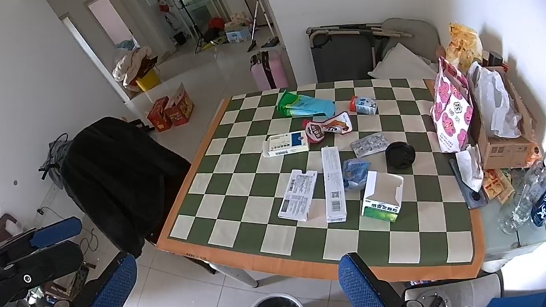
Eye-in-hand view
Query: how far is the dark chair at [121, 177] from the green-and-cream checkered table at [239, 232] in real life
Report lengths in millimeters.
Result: 754
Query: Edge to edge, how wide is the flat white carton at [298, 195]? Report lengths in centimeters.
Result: 7.2
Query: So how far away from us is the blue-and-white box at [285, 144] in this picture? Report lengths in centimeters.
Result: 71.2
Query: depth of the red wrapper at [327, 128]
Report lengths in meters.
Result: 0.689
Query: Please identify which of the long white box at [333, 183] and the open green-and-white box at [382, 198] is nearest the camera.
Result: open green-and-white box
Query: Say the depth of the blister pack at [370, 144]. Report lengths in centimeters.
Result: 60.1
